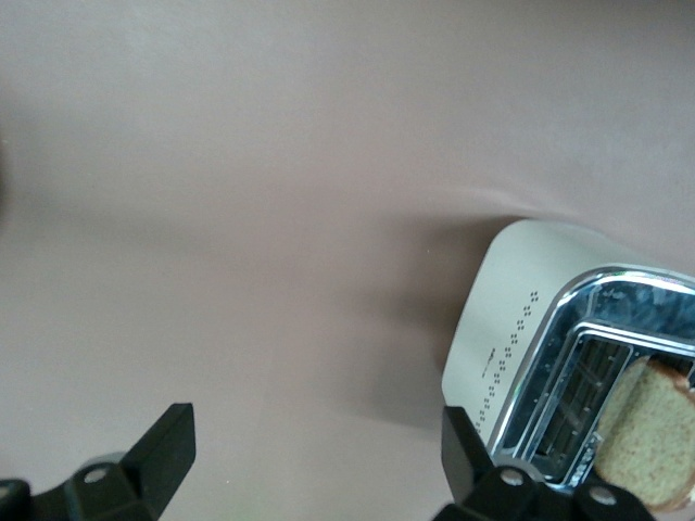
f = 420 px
- the toaster near column 519, row 327 camera range: 34.7cm.
- the spot at column 93, row 252 camera range: 47.6cm.
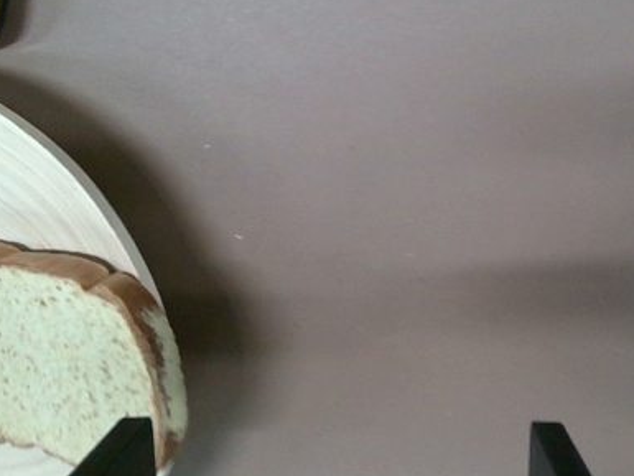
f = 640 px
- the spot at column 163, row 5 camera range: 30.3cm.
- the spot at column 318, row 343 camera range: 33.5cm.
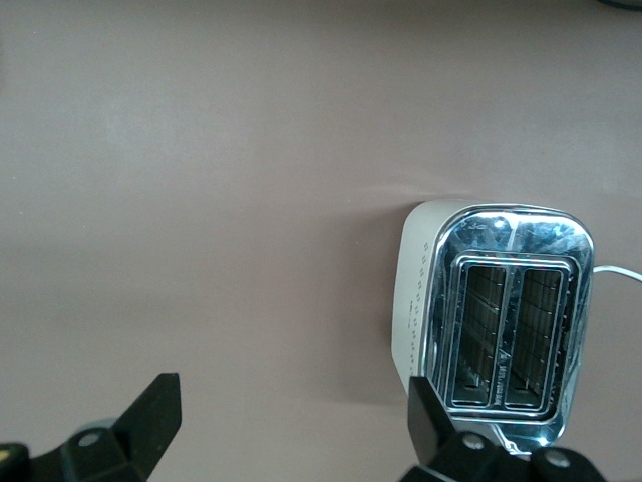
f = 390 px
- the toaster near column 501, row 322 camera range: 36.1cm.
- the spot at column 109, row 215 camera range: 53.2cm.
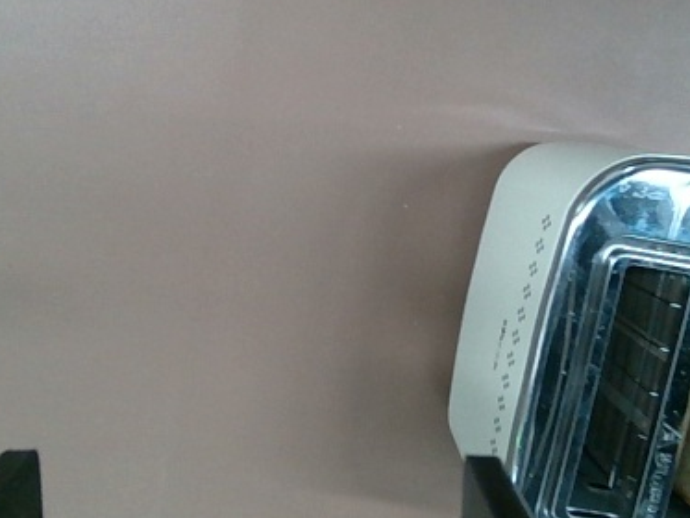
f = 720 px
- the spot at column 215, row 328 camera range: 55.2cm.
- the spot at column 320, row 250 camera range: 54.3cm.
